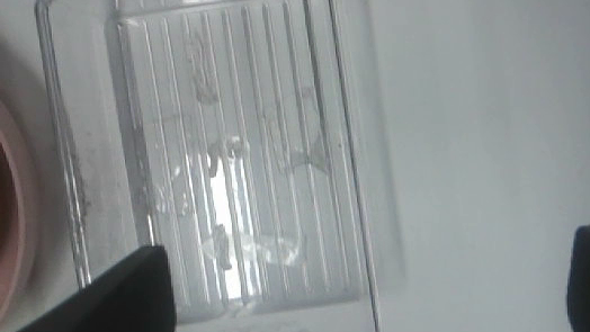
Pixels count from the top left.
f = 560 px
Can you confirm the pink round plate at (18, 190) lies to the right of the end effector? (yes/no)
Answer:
no
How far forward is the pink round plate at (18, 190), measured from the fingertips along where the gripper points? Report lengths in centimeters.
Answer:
around 15.2 cm
